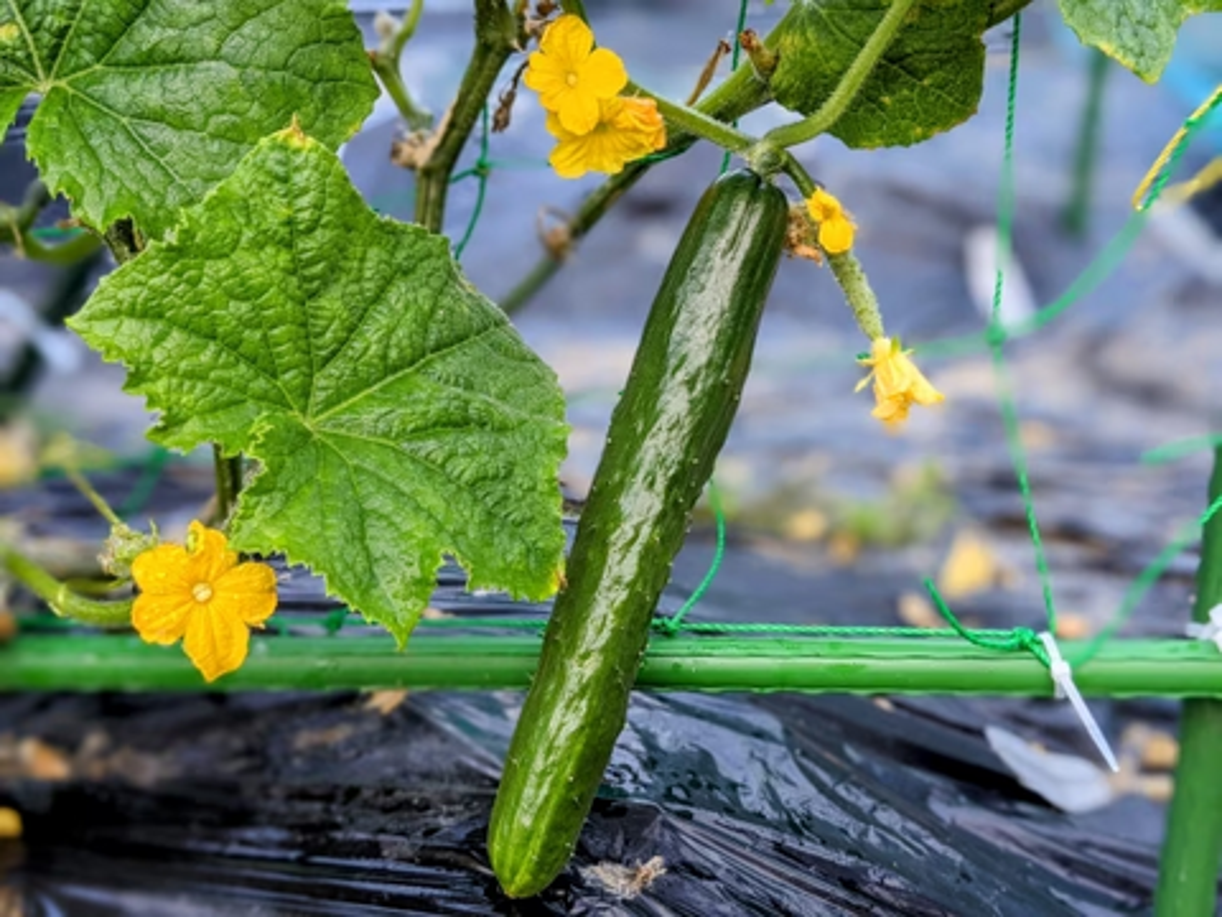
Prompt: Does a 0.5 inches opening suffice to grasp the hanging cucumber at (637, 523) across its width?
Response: no

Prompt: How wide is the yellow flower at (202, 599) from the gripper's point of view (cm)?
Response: approximately 3.7 centimeters

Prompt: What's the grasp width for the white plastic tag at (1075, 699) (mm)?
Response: approximately 4 millimeters

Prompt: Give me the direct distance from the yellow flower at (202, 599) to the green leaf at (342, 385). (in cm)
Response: approximately 7.4 centimeters

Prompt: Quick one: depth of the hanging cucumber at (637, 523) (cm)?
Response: approximately 58.4 centimeters

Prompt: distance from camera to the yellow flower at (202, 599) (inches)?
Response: approximately 22.0 inches

